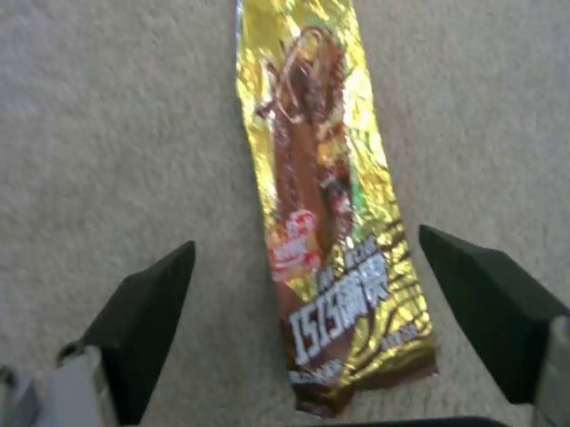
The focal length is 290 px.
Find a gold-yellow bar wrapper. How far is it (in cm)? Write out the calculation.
Pixel: (333, 219)
Edge pixels: (263, 212), (393, 188)
Apparent size = √((393 - 263)² + (212 - 188)²) = 132 px
Physical size ≈ 6.8 cm
Depth = focal length × physical size / apparent size = 290 × 6.8 / 132 = 14.9 cm
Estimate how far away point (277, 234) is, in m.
0.135
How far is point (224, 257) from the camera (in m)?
0.140
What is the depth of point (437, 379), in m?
0.154
